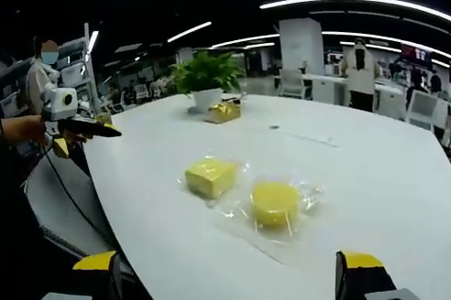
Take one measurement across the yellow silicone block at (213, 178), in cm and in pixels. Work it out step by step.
Physical span ≈ 10.0 cm
Endpoints: (185, 178), (235, 178)
Apparent span = 235 − 185 = 50 px
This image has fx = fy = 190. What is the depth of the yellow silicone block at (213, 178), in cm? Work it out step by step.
Depth = focal length × physical span ÷ apparent span = 190 × 10.0 ÷ 50 = 38.0 cm
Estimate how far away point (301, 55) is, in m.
4.326
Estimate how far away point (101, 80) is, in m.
4.271
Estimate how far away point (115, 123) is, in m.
1.259
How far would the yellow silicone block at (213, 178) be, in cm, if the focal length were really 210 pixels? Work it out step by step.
Depth = focal length × physical span ÷ apparent span = 210 × 10.0 ÷ 50 = 42.0 cm
